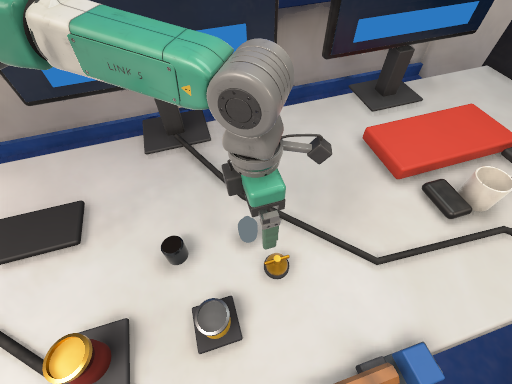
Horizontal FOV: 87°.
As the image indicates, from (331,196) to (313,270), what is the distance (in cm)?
22.8

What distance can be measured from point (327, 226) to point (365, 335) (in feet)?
0.841

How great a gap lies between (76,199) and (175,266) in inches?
14.95

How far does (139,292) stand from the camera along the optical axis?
1.986 ft

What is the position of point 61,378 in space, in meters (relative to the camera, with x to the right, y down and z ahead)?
(-0.312, 0.299, 0.432)

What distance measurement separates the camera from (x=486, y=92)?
1.051 meters

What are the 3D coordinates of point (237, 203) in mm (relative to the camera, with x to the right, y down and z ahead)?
(-52, 32, 750)

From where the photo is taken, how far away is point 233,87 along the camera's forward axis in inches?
9.32

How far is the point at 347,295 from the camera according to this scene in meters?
0.593

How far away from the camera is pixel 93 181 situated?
0.810 meters

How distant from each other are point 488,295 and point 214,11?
3.036 ft

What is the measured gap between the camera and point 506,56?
1099 mm

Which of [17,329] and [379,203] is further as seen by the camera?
[379,203]

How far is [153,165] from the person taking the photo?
0.845 meters

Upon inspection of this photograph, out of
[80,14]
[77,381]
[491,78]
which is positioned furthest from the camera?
[491,78]

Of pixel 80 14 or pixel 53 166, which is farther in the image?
pixel 53 166

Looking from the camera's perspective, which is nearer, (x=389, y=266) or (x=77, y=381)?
(x=77, y=381)

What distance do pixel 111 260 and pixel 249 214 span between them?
1.173 ft

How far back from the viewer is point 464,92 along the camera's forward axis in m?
1.054

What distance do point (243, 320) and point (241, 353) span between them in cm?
6.0

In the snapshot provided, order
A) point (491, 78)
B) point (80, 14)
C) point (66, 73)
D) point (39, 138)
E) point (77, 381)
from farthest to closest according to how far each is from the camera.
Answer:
point (39, 138) > point (491, 78) > point (66, 73) > point (77, 381) > point (80, 14)

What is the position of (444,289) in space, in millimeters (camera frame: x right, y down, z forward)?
(418, 216, 596)

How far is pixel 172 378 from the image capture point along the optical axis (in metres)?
0.506
